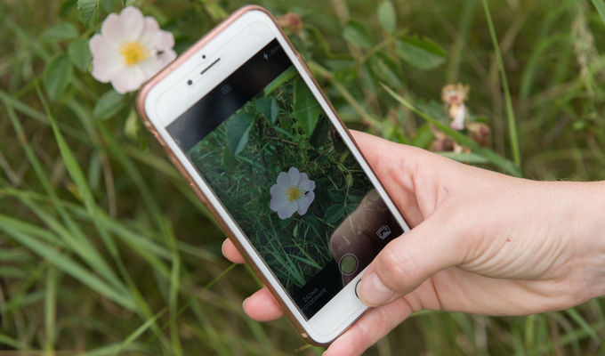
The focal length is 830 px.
What's the actual width across the rose gold smartphone at x=274, y=169?
7.2 cm

What's the actual width across the phone case at x=187, y=173?
7.4 cm

How distant is the blade of grass at x=56, y=199 from the rose gold smartphone at x=274, y=169?
15.3 cm

The length of the phone case at x=187, y=173 is what?
13.8 cm

Tell me how far into the scene the blade of grass at x=56, y=199 sits, measured from the camera.
46.1 cm

How long is the rose gold smartphone at x=274, y=169?
14.4 cm

